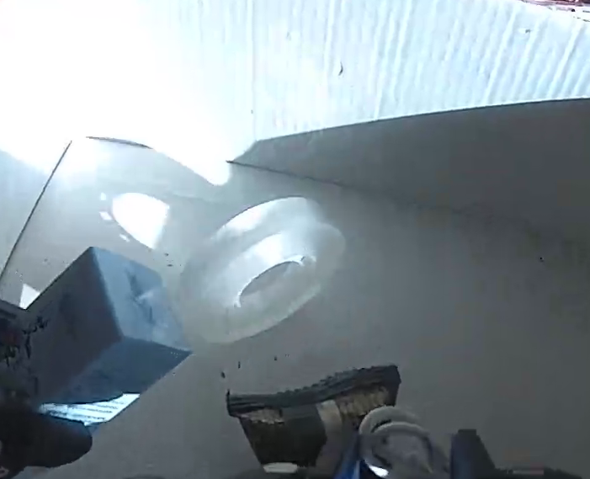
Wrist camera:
Which of point column 411, row 127 and point column 552, row 16 is the camera farther from?
[a] point column 552, row 16 [b] point column 411, row 127
[b] point column 411, row 127
From this vantage point, how far off is point column 37, row 183?
[a] 267 mm [b] 1874 mm [c] 511 mm [d] 979 mm
[a] 267 mm
I wonder if point column 35, row 362 is further away from the camera than point column 485, row 110.
[a] No [b] Yes
[a] No
How far away does point column 5, row 219 sit from the point where this was shot?
[a] 122 mm [b] 247 mm
[b] 247 mm
What is the Euclidean distance between point column 231, row 375 and point column 552, row 16?
[a] 330 mm [b] 1271 mm [c] 168 mm [d] 648 mm
[c] 168 mm
I want to know how far point column 231, row 375 is from the camera.
[a] 124 mm [b] 227 mm
[b] 227 mm
